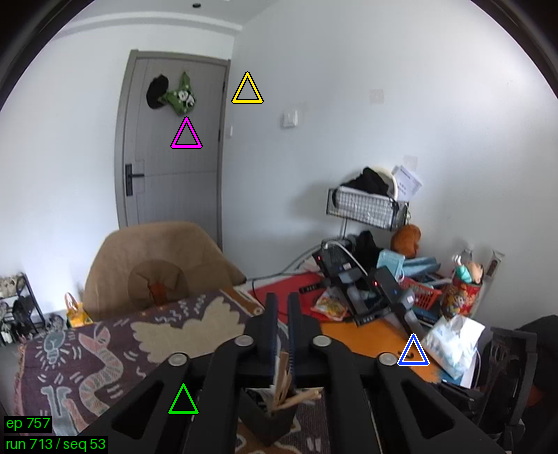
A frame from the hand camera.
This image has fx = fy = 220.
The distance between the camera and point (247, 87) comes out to 121.5 cm.
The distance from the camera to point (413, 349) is 38.9 cm.
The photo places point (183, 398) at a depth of 5.2 cm.
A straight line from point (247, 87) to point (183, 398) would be 164.8 cm long.
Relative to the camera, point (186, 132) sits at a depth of 137.2 cm.
